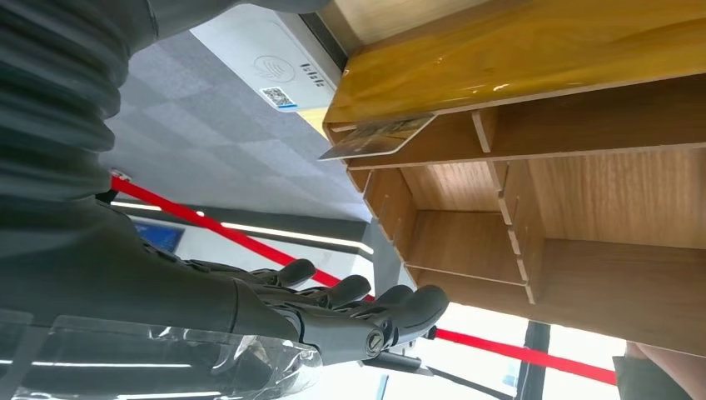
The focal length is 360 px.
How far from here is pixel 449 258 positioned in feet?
0.92

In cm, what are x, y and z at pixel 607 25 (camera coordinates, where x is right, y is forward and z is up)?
(10.1, 14.1, 7.1)

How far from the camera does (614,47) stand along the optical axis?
0.14m

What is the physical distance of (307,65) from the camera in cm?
24.6

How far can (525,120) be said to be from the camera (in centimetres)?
18.5

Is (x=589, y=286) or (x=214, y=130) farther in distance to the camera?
(x=214, y=130)

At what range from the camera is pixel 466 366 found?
10.728 feet

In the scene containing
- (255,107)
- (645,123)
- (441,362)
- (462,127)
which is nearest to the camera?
(645,123)

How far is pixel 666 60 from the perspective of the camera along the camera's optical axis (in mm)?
124

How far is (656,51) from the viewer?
0.415ft

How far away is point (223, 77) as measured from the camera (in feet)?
6.02

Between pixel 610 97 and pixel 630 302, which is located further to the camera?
pixel 630 302

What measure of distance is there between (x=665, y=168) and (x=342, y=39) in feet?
0.69

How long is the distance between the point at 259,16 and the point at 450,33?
11.3 cm

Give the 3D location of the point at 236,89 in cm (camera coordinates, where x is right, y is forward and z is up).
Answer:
(-61.5, 190.6, 61.4)

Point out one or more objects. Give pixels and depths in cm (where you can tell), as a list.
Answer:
- printed card (380, 137)
- grey-white card reader (265, 62): 25.6 cm
- wooden divided tray (583, 208): 23.4 cm

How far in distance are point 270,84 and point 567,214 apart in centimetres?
23.6
